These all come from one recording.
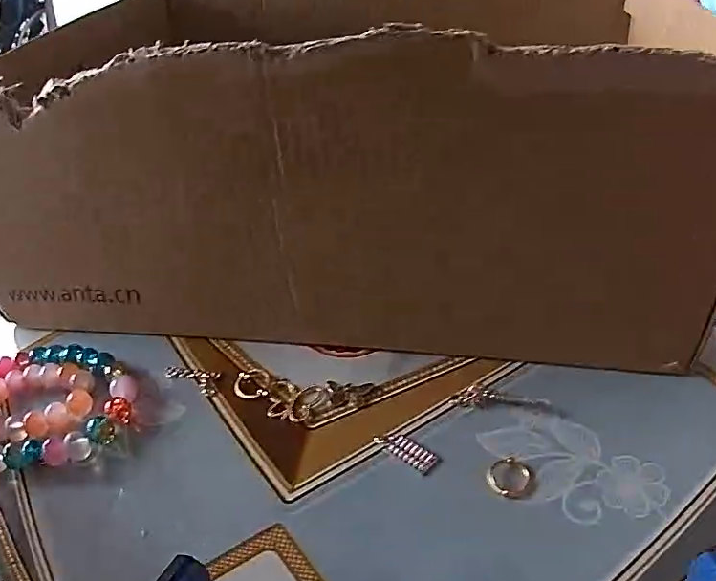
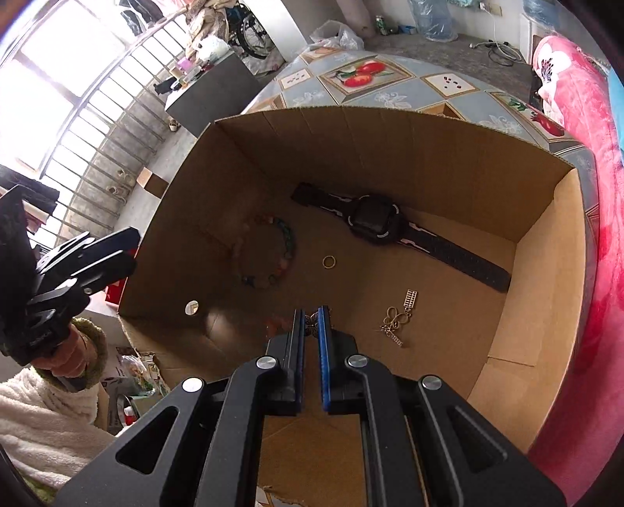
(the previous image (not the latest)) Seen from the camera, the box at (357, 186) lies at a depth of 17 centimetres.
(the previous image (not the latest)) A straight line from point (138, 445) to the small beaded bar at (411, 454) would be 9 centimetres long.
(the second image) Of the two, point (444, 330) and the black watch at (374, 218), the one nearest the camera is point (444, 330).
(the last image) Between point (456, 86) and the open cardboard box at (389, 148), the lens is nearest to the open cardboard box at (389, 148).
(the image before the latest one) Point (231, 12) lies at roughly 36 centimetres from the camera.
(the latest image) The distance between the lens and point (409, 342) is 18 centimetres.
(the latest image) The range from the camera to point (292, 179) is 26 centimetres.
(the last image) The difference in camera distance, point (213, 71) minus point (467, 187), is 85 centimetres.
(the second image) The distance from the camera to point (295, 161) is 22 centimetres.
